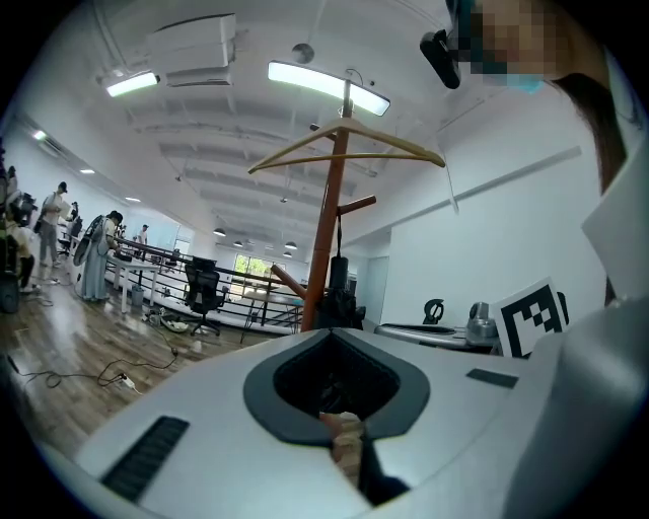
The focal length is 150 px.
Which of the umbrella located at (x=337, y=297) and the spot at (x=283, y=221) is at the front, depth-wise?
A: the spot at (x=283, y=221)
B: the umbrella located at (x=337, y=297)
B

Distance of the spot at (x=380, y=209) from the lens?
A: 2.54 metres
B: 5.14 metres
A

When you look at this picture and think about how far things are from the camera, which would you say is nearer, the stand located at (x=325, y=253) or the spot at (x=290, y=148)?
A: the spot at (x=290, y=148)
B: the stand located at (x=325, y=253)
B

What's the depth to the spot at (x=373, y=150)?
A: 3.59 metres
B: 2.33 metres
B

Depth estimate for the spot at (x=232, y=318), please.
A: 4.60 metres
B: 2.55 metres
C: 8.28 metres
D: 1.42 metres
B

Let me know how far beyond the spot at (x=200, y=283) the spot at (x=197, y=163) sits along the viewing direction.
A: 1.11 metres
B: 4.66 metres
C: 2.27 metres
A

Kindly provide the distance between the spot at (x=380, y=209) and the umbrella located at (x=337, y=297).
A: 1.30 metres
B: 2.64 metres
B

